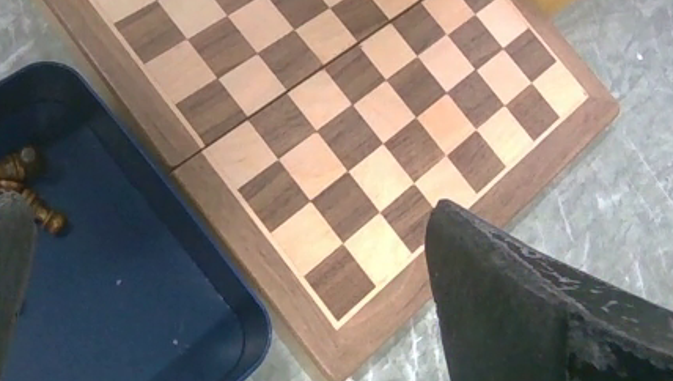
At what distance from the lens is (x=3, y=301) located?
127mm

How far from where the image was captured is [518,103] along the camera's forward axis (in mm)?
464

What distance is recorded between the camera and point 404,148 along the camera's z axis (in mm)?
421

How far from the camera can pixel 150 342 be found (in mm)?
355

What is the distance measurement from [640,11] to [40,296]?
503 mm

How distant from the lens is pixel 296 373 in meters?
0.386

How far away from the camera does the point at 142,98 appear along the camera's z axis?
0.365 meters

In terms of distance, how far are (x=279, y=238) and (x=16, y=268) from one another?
0.243 m

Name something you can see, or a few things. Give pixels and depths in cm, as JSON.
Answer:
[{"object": "navy tray", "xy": [110, 345], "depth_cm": 34.8}]

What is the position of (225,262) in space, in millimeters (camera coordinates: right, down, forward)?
(-58, 36, 349)

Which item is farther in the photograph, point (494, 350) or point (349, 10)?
point (349, 10)

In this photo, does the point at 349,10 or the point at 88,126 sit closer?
the point at 88,126

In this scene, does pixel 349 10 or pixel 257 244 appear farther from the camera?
pixel 349 10

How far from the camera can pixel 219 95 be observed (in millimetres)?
383

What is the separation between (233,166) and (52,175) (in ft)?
0.326

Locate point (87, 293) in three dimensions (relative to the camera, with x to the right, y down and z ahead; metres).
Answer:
(-0.131, 0.054, 0.349)

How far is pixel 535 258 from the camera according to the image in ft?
0.366

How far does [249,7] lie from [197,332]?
194mm
